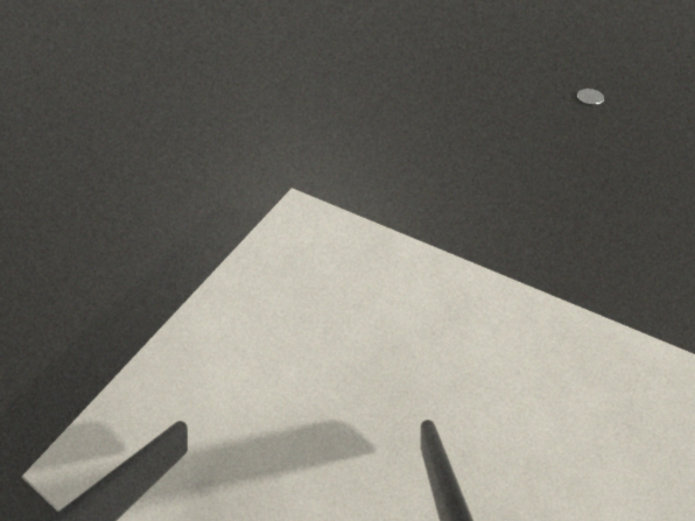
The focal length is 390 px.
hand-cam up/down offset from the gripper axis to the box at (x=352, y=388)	1.0 cm up
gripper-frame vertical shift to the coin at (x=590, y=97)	17.9 cm up
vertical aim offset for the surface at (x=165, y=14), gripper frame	30.8 cm up
